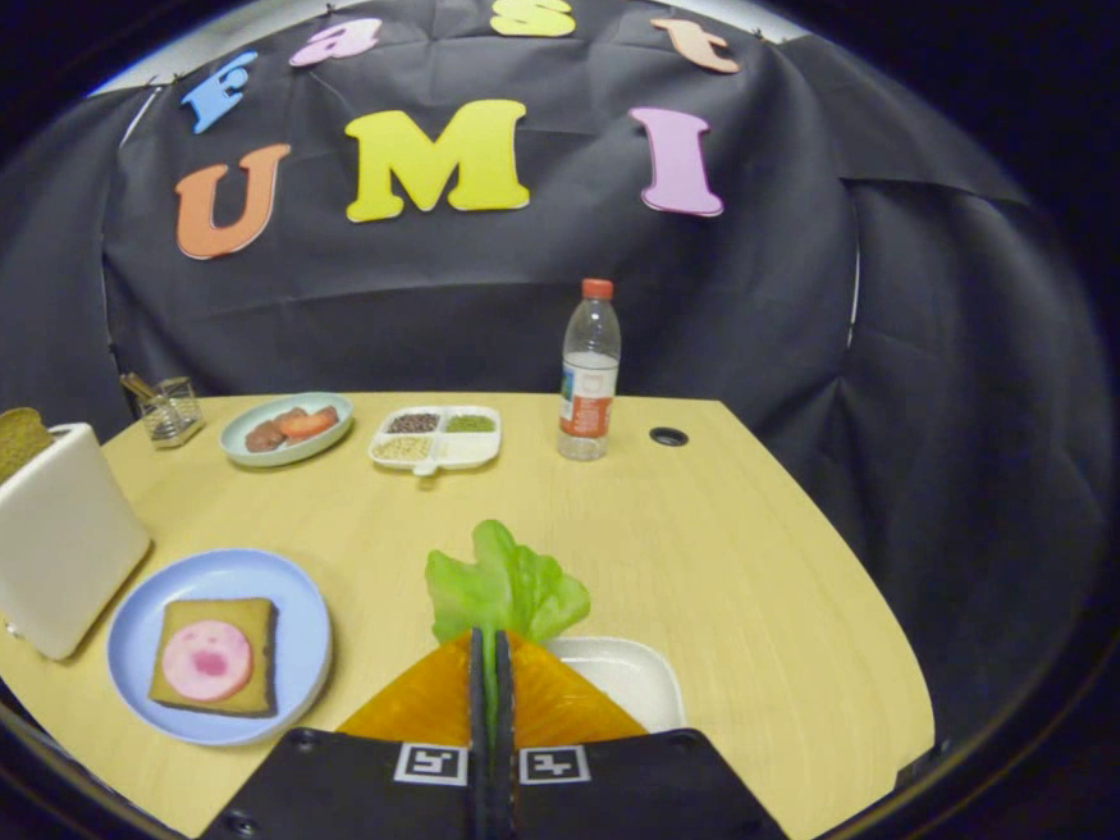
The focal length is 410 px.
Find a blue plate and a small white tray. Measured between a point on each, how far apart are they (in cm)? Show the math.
Blue plate: at (220, 574), depth ≈ 27.9 cm
Small white tray: at (460, 450), depth ≈ 49.2 cm
Offset across the image ≈ 23.0 cm
Depth offset = 49.2 - 27.9 = 21.3 cm
Total distance = √(offset across the image² + depth offset²) = √(23.0² + 21.3²) = 31.3 cm
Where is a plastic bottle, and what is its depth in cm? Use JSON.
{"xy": [595, 331], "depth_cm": 41.6}
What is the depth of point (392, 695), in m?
0.090
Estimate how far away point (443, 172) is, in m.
0.578
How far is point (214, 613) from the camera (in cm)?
22.4
